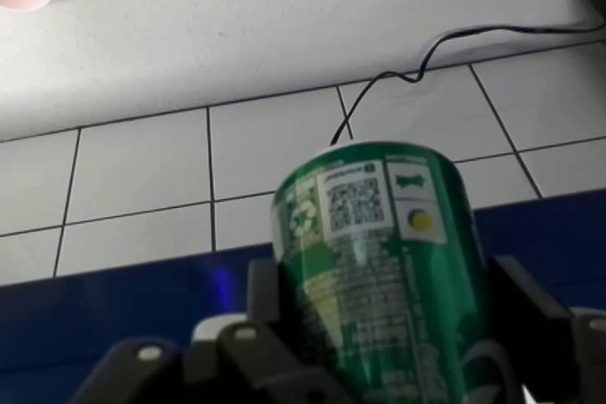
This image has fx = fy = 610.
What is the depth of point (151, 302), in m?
0.289
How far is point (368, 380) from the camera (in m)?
0.130
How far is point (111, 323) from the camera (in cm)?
28.3
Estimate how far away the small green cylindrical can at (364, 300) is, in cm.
14.8
